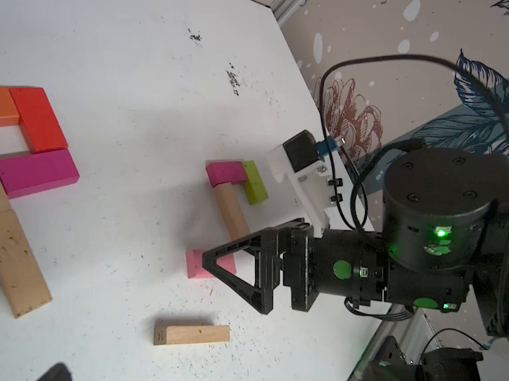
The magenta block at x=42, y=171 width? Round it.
roughly 0.03 m

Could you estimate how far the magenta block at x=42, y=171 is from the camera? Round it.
roughly 0.26 m

